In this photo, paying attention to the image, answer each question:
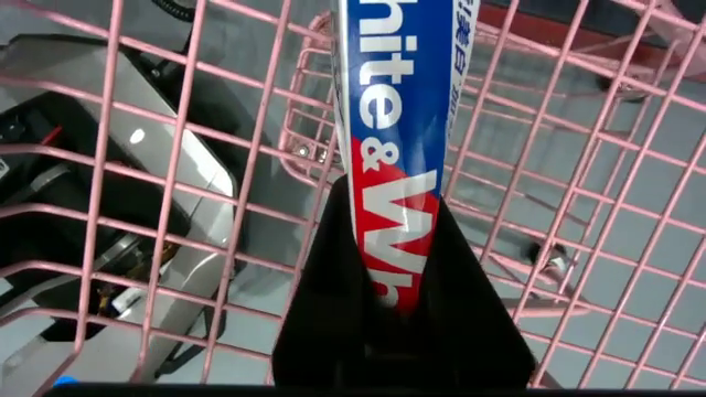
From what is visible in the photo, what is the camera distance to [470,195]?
69.3 centimetres

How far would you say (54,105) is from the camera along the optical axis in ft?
1.682

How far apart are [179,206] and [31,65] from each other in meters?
0.255

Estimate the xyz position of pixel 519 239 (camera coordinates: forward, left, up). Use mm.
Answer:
(735, -341, -82)

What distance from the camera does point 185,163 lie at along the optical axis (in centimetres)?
50.1

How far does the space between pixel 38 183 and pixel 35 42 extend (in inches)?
7.63

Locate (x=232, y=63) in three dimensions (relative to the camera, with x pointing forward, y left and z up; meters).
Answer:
(0.623, 0.209, 0.238)

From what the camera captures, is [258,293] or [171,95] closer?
[171,95]

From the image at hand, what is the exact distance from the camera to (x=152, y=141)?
0.494 m

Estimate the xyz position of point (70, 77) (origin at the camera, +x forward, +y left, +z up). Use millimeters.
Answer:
(463, 367, 159)

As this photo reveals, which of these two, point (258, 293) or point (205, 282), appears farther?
point (258, 293)

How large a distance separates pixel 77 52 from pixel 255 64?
250 mm

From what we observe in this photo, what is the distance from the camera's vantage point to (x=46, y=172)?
518 millimetres

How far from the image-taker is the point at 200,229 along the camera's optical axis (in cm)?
51.7

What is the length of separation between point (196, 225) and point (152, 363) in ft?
0.832

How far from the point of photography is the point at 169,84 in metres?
0.506

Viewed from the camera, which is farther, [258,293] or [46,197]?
[258,293]

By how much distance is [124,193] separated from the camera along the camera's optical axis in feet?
1.700

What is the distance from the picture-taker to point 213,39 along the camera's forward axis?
624 mm

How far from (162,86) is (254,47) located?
0.616 feet

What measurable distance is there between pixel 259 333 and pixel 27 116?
523 millimetres
